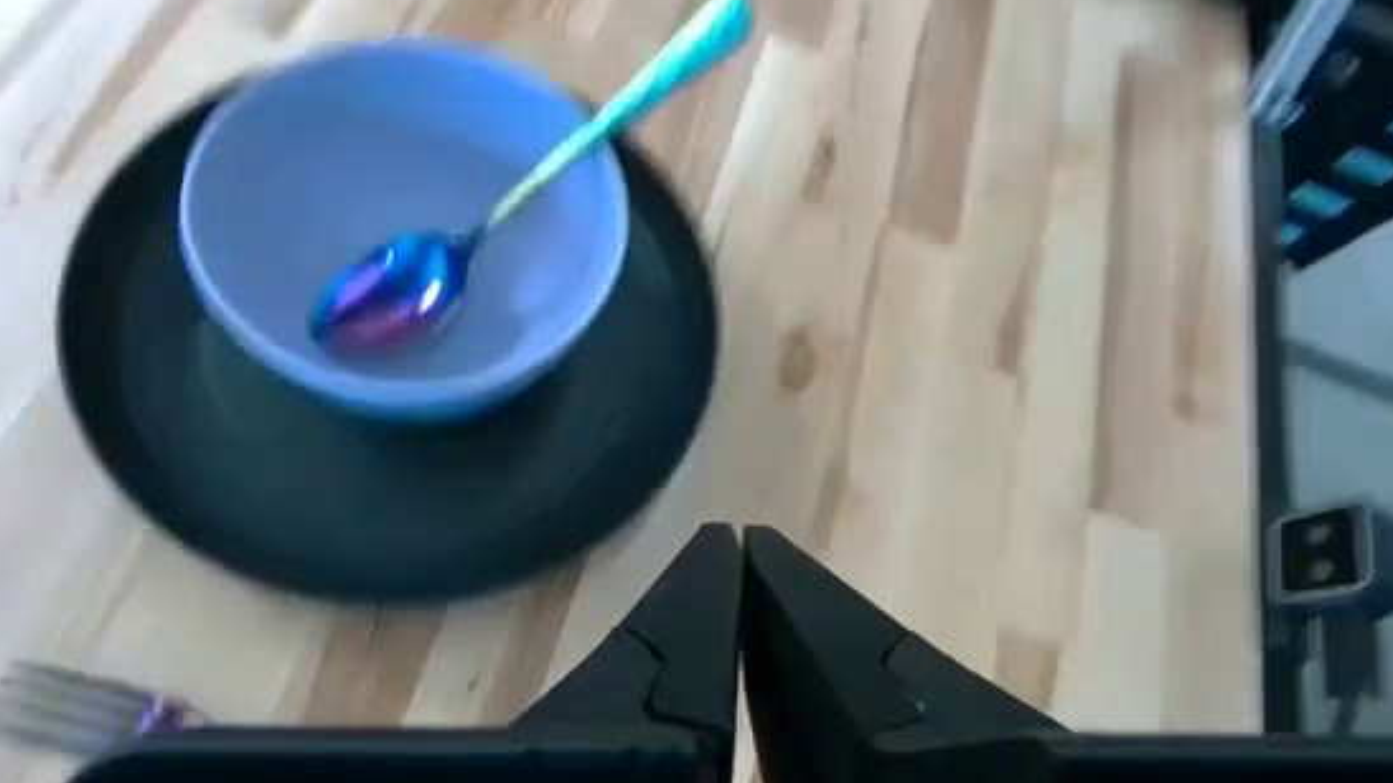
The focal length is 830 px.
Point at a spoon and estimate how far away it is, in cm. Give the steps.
Location: (392, 298)
Edge pixels: (328, 344), (749, 32)
Span in pixels = sqrt((749 - 328)**2 + (344 - 32)**2) = 524 px
Real span ~ 20.4 cm
Depth = focal length * real span / span in pixels = 830 * 20.4 / 524 = 32.3 cm
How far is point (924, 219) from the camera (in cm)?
44.7
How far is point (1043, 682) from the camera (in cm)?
36.0
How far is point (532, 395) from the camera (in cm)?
35.5
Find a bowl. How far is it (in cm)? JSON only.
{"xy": [362, 148], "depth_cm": 33.5}
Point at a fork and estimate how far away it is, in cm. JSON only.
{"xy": [64, 710], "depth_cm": 27.9}
